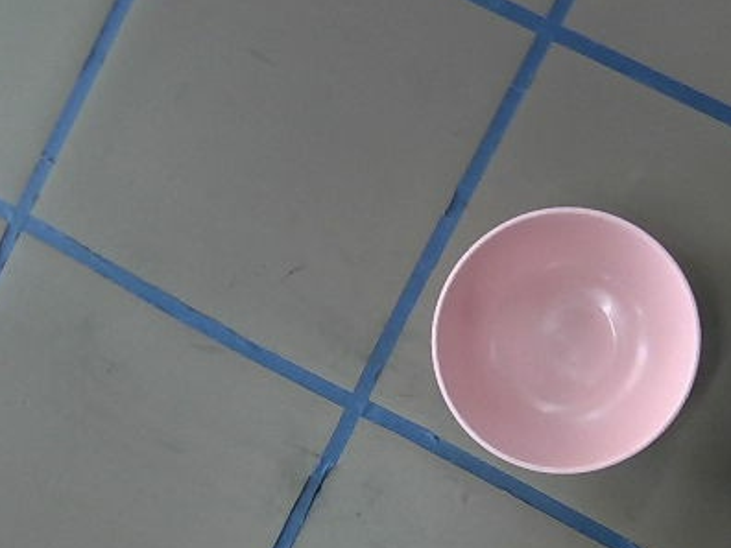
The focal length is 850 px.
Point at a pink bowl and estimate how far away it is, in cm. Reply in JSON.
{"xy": [567, 325], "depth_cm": 47.7}
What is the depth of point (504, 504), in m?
0.491
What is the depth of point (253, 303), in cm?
50.7
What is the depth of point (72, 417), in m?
0.524
